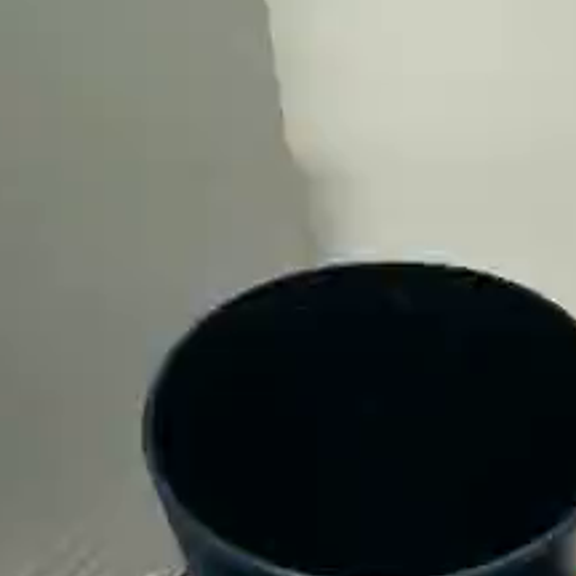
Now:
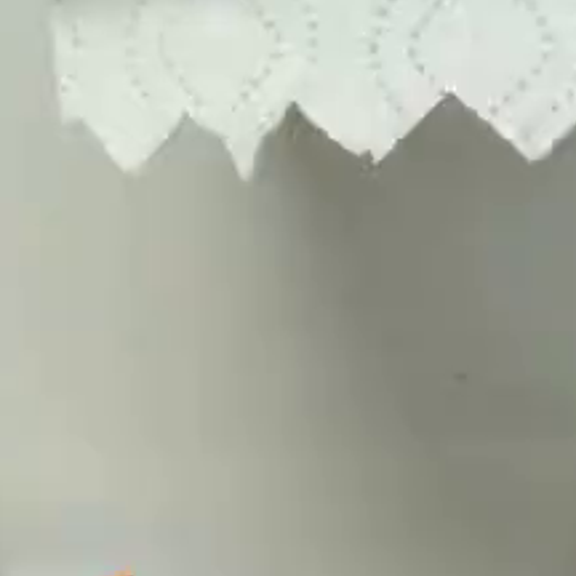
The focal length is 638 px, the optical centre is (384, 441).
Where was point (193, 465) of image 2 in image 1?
out of view
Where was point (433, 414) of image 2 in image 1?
out of view
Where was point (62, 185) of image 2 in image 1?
out of view
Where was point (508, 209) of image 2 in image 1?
out of view
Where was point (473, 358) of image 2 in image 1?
out of view
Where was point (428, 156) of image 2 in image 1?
out of view
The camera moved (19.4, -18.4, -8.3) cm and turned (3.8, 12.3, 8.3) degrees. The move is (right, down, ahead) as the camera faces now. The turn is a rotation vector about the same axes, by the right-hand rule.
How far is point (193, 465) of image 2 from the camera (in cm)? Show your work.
In image 1: out of view, so can't triangulate
Estimated depth ≈ 40.8 cm
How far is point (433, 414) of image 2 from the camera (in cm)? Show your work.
In image 1: out of view, so can't triangulate
Estimated depth ≈ 35.0 cm
